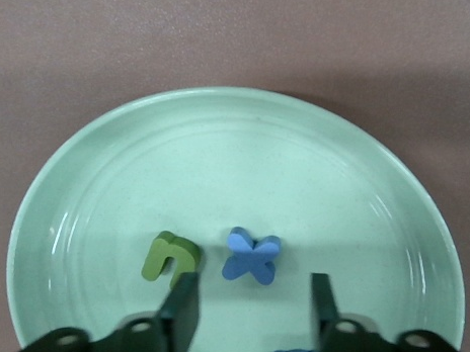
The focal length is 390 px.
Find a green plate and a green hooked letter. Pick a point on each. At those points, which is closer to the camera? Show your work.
Green plate: pixel (376, 166), depth: about 15.8 cm
Green hooked letter: pixel (170, 256), depth: about 18.7 cm
Comparison: 15.8 < 18.7
Closer: green plate
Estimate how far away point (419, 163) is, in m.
0.176
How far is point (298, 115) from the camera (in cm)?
15.3
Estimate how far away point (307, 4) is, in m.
0.163
